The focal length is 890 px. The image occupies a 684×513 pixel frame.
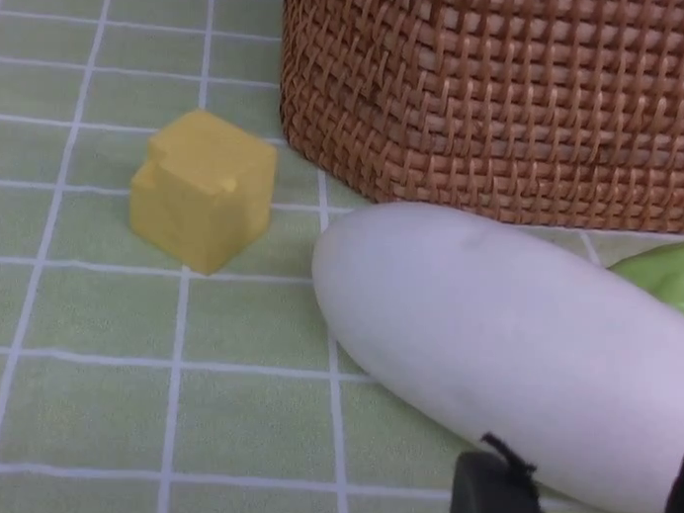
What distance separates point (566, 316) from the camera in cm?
22.0

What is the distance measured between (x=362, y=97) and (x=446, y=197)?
0.150ft

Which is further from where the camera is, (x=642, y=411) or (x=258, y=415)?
(x=258, y=415)

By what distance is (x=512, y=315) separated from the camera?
0.725ft

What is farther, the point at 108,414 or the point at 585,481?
the point at 108,414

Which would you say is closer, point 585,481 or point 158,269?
point 585,481

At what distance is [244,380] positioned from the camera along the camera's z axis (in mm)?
257

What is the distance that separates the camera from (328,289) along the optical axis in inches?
9.78

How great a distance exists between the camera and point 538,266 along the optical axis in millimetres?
230

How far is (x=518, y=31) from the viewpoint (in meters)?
0.277

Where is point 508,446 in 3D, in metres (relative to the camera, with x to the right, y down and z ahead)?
(0.041, 0.047, 0.226)

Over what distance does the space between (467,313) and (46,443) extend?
11.5 centimetres

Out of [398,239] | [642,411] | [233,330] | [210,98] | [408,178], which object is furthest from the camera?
[210,98]

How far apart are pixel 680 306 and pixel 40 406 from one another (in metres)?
0.175

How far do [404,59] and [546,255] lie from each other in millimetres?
85

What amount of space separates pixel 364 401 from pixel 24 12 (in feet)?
0.809

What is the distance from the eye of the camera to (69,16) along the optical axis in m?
0.391

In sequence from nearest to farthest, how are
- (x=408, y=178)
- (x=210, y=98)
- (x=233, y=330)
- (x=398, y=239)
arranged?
(x=398, y=239)
(x=233, y=330)
(x=408, y=178)
(x=210, y=98)

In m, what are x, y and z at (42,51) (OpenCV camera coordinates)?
(-0.125, -0.086, 0.367)

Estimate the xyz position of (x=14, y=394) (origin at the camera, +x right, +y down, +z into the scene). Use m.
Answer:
(-0.091, 0.038, 0.239)

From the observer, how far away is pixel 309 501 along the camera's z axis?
0.231 metres

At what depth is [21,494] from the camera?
218 millimetres

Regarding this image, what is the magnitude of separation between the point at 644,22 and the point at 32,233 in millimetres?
200
